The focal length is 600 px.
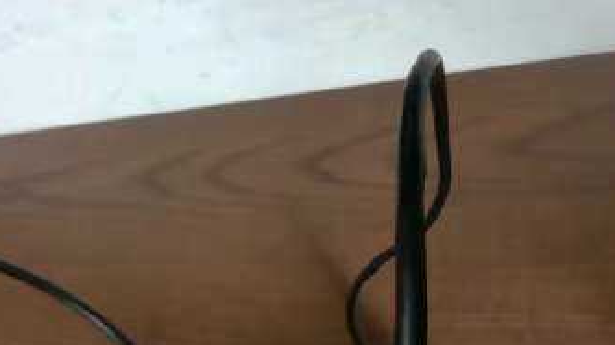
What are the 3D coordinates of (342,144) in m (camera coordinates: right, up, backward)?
(0.037, 0.027, -0.603)

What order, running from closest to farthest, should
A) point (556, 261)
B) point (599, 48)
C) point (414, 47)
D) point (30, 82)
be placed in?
point (556, 261) → point (599, 48) → point (414, 47) → point (30, 82)

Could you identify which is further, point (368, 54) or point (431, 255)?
point (368, 54)

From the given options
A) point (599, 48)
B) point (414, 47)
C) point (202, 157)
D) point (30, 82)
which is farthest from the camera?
point (30, 82)

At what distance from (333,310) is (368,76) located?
0.862ft

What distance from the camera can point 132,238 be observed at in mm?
650

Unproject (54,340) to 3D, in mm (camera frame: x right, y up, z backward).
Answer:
(-239, -162, -603)

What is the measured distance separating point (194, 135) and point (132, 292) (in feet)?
0.665

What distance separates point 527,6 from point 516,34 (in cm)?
3.2

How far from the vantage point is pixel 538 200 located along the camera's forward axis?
1.512ft

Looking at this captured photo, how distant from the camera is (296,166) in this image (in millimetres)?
610

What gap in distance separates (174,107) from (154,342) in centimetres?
31.2

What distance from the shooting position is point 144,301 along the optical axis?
58.2 cm

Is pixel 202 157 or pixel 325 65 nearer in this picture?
pixel 325 65

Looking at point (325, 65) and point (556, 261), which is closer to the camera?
point (556, 261)

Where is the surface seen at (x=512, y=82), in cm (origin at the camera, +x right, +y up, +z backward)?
(19.5, 8.7, -55.5)

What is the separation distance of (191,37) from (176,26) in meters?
0.018

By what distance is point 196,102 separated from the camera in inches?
29.04

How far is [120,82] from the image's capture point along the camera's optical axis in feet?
2.455

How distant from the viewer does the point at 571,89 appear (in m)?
0.517

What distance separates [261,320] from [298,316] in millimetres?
34

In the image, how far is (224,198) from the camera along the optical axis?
628mm

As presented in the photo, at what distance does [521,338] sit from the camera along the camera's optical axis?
1.299 feet
